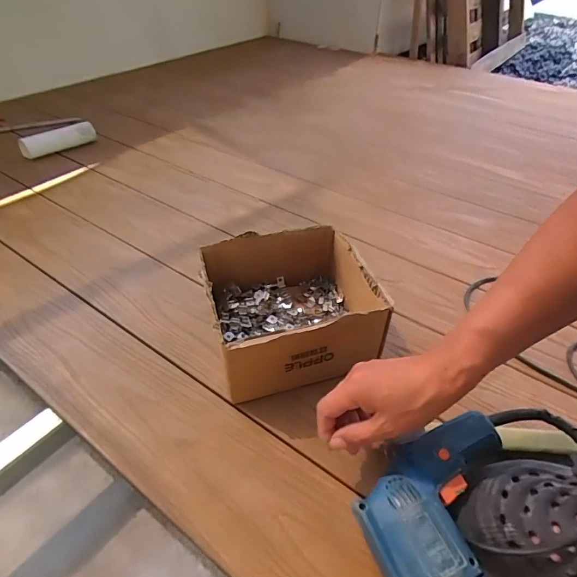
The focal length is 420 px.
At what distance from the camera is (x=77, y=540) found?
0.57 metres

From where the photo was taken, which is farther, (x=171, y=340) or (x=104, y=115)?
(x=104, y=115)

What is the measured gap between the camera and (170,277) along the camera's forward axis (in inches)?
28.62

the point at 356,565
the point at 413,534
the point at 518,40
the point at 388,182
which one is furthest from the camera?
the point at 518,40

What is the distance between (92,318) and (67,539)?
302mm

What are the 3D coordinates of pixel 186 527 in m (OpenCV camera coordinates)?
(-0.106, 0.249, 0.439)

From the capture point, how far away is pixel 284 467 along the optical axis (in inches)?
19.11

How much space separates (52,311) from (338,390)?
0.49 m

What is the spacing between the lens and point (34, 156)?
102.7cm

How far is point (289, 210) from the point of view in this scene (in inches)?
35.29

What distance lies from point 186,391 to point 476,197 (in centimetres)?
77.2

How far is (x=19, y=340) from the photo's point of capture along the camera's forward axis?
1.988ft

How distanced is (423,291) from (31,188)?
0.84 metres

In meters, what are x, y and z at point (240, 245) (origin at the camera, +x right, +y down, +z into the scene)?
(-0.069, -0.063, 0.606)

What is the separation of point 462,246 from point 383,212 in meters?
0.18

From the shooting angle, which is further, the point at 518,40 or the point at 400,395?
the point at 518,40

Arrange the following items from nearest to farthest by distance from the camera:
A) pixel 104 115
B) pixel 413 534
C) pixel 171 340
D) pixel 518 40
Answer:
pixel 413 534 → pixel 171 340 → pixel 104 115 → pixel 518 40

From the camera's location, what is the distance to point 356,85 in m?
1.54

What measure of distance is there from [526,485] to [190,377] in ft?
1.34

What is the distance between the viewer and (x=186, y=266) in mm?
742

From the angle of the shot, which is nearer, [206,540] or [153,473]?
[206,540]

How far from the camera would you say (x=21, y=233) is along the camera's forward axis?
0.81m

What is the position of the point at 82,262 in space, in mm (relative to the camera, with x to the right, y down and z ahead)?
(-366, -47, 746)
